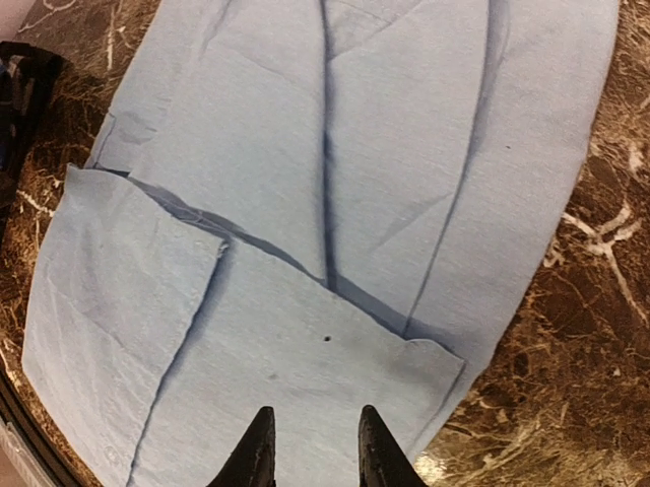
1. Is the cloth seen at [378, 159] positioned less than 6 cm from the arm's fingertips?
No
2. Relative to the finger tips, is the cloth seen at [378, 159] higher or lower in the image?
Higher
